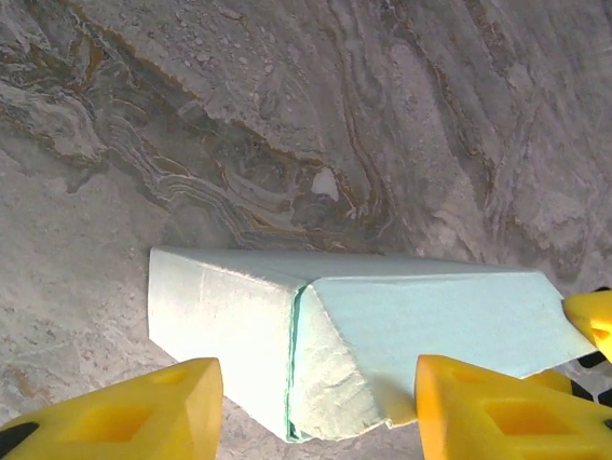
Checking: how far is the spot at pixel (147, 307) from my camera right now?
185 mm
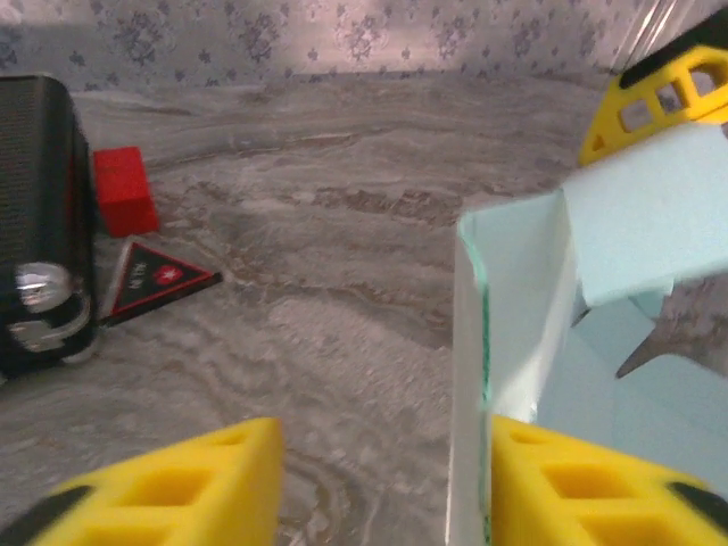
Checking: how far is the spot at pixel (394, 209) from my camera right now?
350 mm
